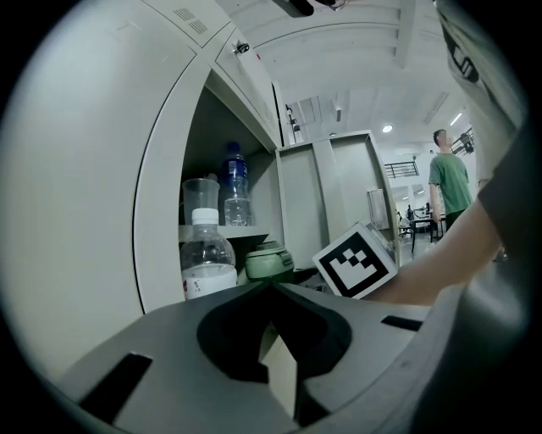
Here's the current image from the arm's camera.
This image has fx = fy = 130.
- Which is farther away in this picture, the spot at (339, 113) or the spot at (356, 197)?
- The spot at (339, 113).
- Check whether the distance from the camera to the spot at (366, 264) exceeds 0.076 m.
- Yep.
- Give an estimate of the distance between the spot at (339, 113) and the spot at (245, 253).
- About 4.938 m.
- Which is nearest the camera out of the spot at (245, 253) and the spot at (389, 197)?
- The spot at (389, 197).
- Out of the spot at (305, 200) and the spot at (166, 202), which is closer in?
- The spot at (166, 202).
